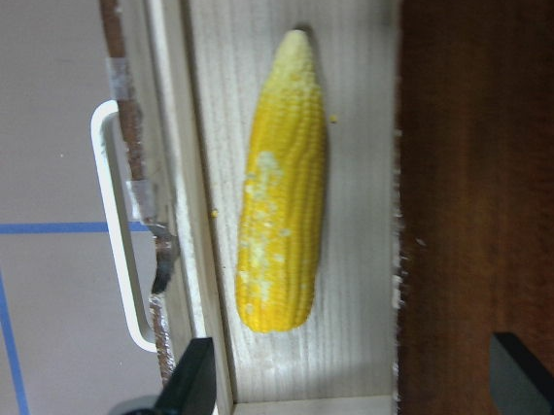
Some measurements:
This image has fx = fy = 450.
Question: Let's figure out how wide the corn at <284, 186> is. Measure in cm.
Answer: 4.7

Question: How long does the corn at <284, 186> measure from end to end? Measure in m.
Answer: 0.185

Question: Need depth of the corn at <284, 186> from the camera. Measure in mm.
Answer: 262

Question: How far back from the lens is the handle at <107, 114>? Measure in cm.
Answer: 26.9

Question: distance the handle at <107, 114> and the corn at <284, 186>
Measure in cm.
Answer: 11.5

